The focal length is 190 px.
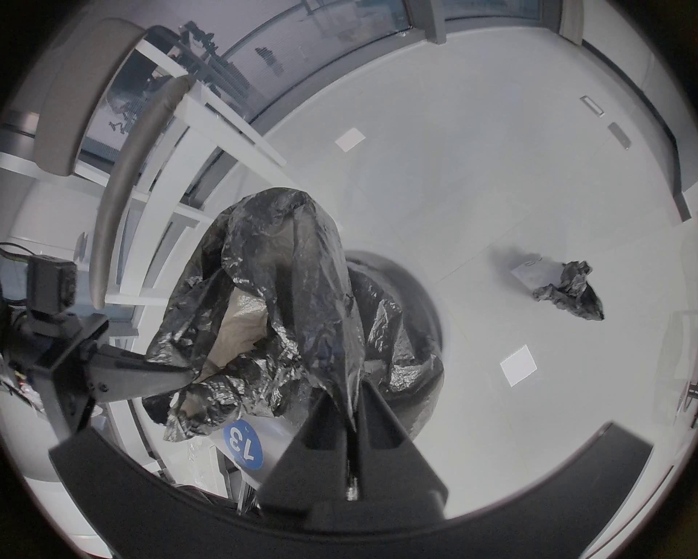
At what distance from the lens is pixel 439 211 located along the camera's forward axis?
0.405 metres

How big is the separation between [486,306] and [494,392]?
0.201m

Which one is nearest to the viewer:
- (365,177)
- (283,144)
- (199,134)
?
(199,134)

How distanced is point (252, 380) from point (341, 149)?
2.082 feet

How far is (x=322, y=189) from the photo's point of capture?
1.738ft

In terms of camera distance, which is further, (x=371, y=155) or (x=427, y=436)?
(x=371, y=155)

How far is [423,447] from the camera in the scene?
13.94 inches

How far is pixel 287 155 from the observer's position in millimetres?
608

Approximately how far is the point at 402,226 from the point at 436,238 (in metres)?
0.084

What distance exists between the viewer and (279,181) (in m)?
0.267

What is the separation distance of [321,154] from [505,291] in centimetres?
65.0

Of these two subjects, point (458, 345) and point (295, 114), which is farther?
point (295, 114)

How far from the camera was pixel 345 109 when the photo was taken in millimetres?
547

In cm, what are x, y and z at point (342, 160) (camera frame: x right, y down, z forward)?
(-1.8, -36.5, 51.8)

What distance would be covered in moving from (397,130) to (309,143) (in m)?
0.312

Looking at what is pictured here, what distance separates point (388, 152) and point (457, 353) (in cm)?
54.6

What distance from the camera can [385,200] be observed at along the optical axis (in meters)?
0.457

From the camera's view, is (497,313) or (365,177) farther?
(365,177)

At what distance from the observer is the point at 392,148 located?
46.5cm

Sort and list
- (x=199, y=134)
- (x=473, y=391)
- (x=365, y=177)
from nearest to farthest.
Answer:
(x=199, y=134) < (x=473, y=391) < (x=365, y=177)

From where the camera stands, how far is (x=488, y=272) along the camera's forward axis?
35.4 cm

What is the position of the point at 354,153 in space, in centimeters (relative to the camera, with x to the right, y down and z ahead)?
(1.7, -38.5, 50.8)

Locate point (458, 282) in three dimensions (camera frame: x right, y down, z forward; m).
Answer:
(0.241, 0.005, 0.376)
